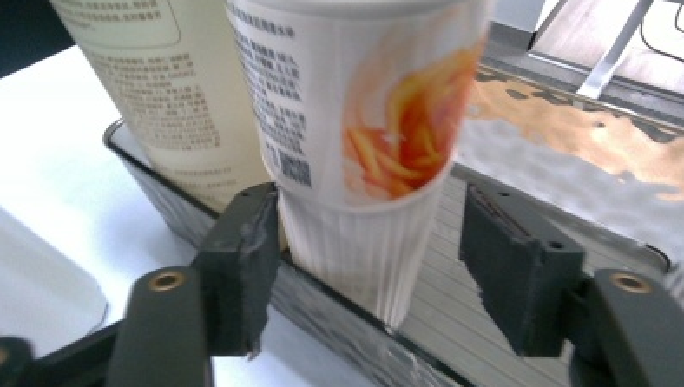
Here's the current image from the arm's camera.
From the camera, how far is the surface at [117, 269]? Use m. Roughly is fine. 0.22 m.
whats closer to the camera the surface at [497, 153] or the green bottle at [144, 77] The green bottle at [144, 77].
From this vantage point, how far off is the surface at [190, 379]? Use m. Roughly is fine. 0.05 m.
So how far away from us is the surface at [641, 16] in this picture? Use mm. 1210 mm.
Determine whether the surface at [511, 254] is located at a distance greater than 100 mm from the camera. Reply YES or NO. NO.
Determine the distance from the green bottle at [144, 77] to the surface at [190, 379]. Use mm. 103 mm.
